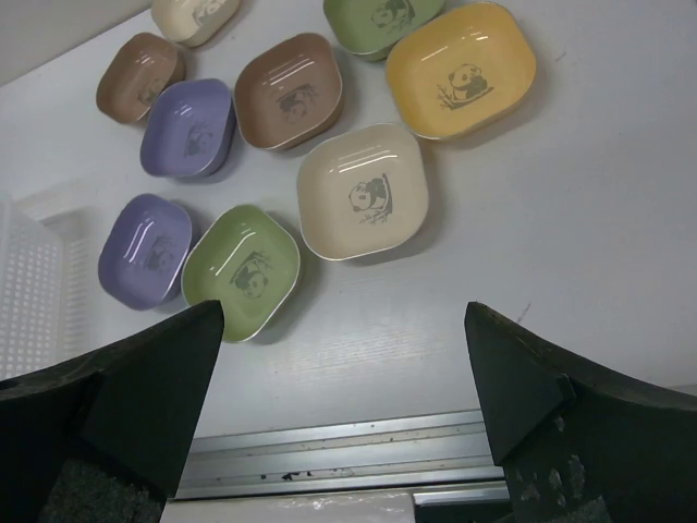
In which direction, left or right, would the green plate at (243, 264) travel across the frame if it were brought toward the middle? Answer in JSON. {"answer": "right"}
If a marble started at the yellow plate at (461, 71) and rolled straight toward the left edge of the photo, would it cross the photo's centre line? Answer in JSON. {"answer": "yes"}
